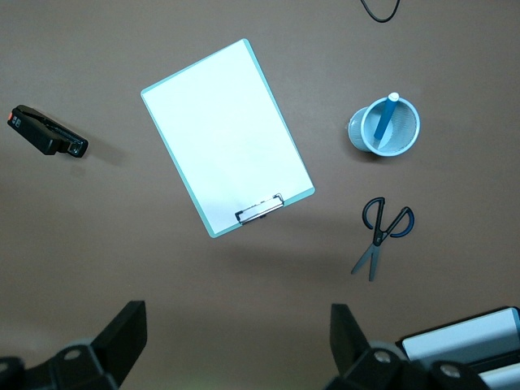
Do you know how wide the clipboard is in inches? A rough figure will do.
Answer:
Roughly 9 in.
At what distance from the camera does the clipboard appear in inches? A rough figure will do.
Answer:
Roughly 23 in.
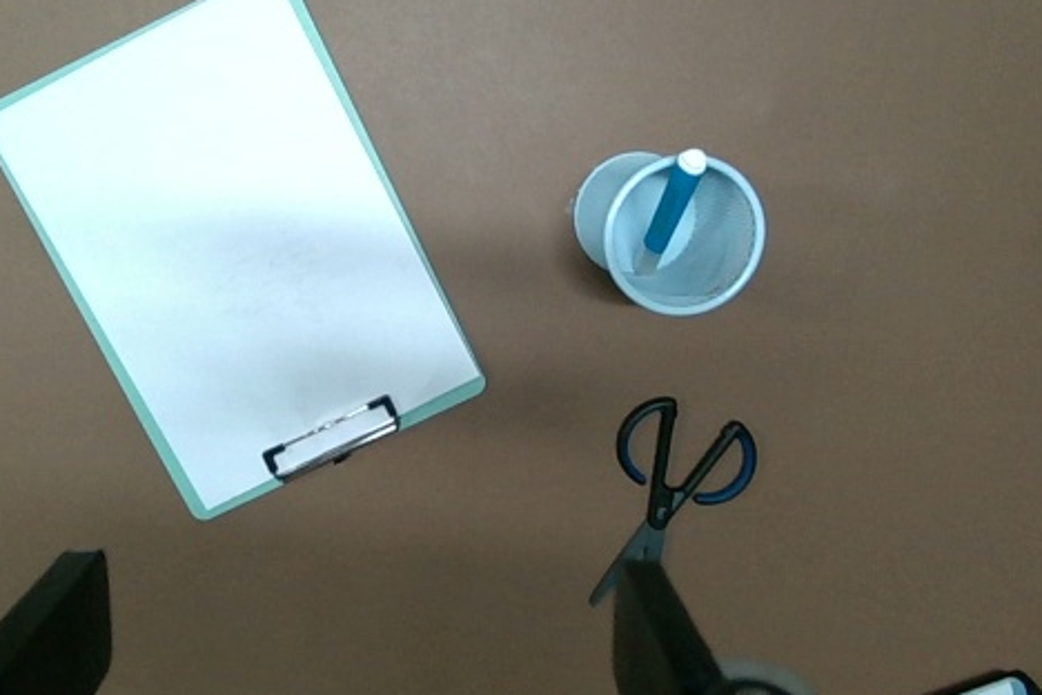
At what distance from the camera does the clipboard appear in inches? A rough figure will do.
Answer:
Roughly 22 in.
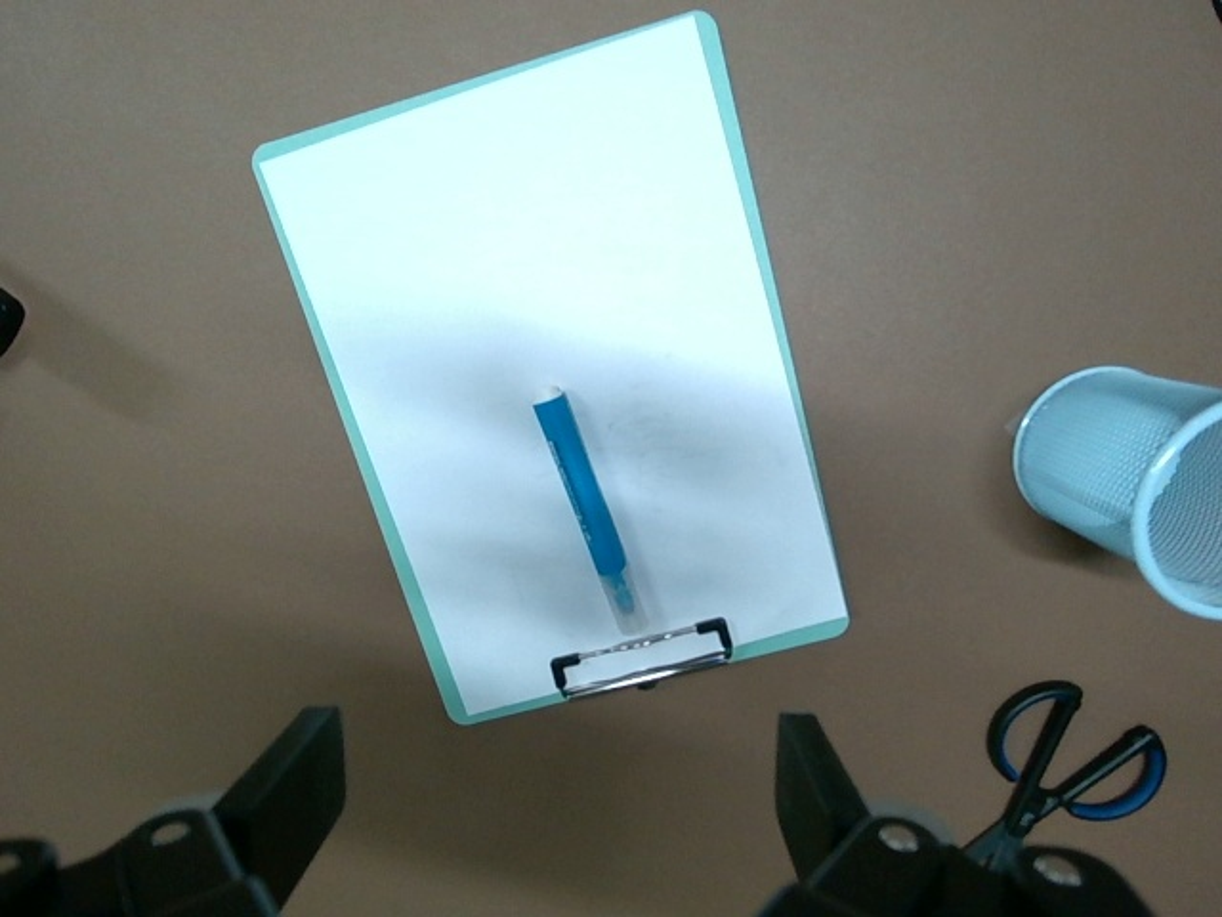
At what distance from the camera does the clipboard appear in inches? A rough figure will do.
Answer:
Roughly 14 in.
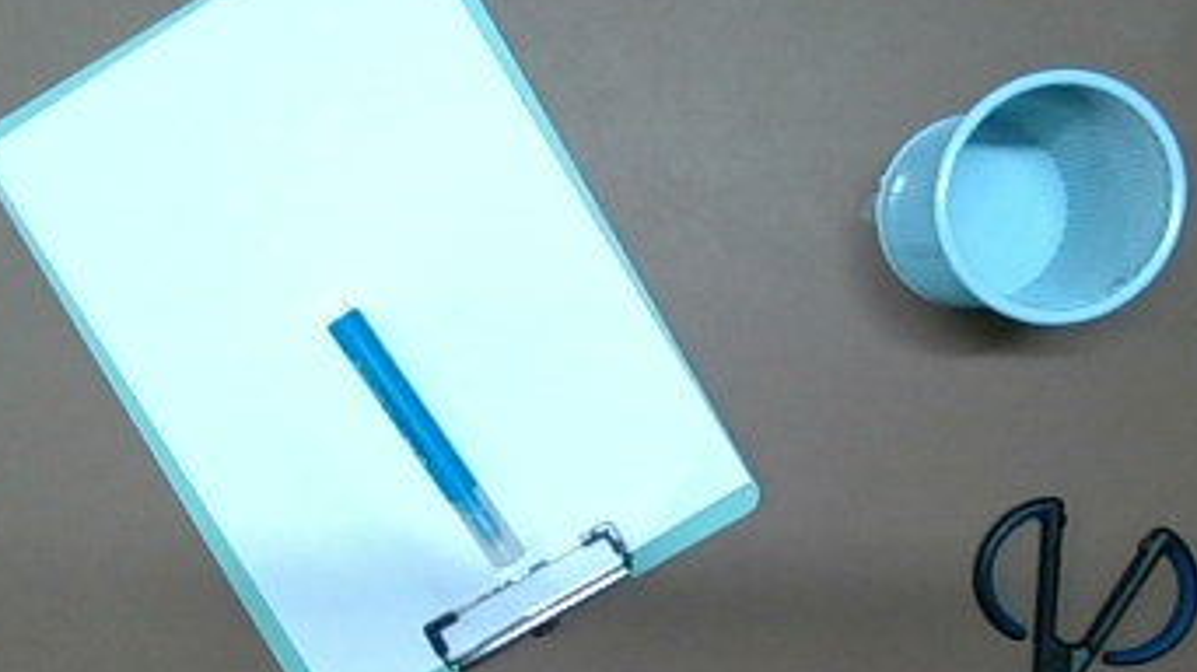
At what distance from the camera does the blue marker appear in inches? A rough figure will do.
Answer:
Roughly 23 in.
